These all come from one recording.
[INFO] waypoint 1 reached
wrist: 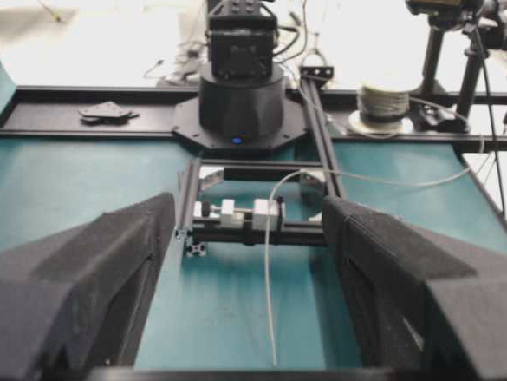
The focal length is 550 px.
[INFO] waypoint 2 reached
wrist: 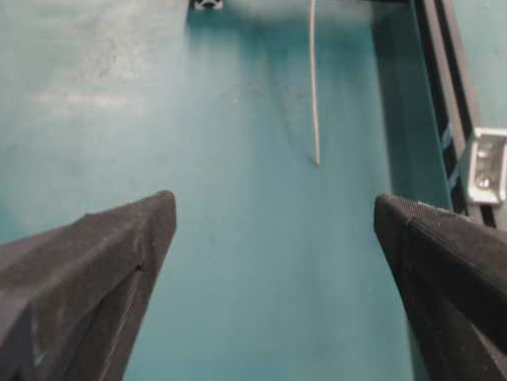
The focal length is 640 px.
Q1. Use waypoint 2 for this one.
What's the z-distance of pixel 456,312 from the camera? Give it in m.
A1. 0.133

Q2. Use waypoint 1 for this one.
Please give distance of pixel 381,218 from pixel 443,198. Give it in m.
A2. 0.596

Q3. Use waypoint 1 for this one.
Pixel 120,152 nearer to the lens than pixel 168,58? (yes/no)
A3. Yes.

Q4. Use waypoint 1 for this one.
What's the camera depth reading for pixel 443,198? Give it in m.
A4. 0.695

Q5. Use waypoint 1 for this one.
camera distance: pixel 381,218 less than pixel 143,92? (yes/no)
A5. Yes.

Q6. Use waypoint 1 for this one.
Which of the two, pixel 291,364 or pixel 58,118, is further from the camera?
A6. pixel 58,118

